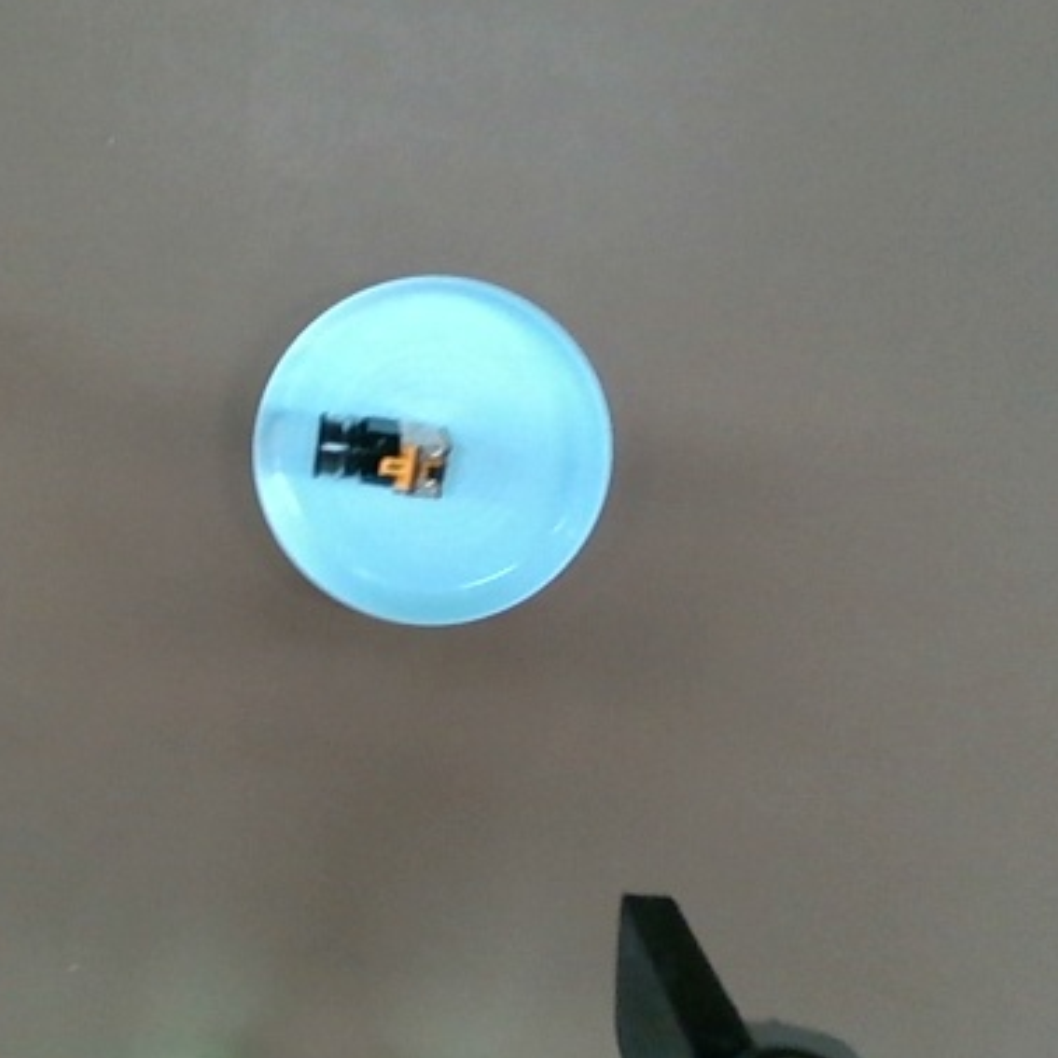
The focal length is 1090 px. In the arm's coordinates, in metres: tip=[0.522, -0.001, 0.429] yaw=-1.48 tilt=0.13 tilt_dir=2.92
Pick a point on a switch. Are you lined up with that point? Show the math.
Switch: at (396, 454)
Spot straight below the gripper: (385, 456)
Offset right in the image ≈ 0.005 m
Offset up in the image ≈ 0.001 m
Image right, in the arm's axes = (cos(yaw), sin(yaw)) = (cos(-1.48), sin(-1.48)) = (0.091, -0.996)
Image up, in the arm's axes = (-sin(yaw), cos(yaw)) = (0.996, 0.091)
Move = offset right · image right + offset up · image up = 0.005 · (0.091, -0.996) + 0.001 · (0.996, 0.091) = (0.001, -0.005) m
Goal = tip + move = (0.522, -0.001) + (0.001, -0.005) = (0.523, -0.006) m
Length of the move = √(0.001² + (-0.005)²) = 0.005 m
Lined up (within 0.02 m)? 0.005 < 0.02, so yes
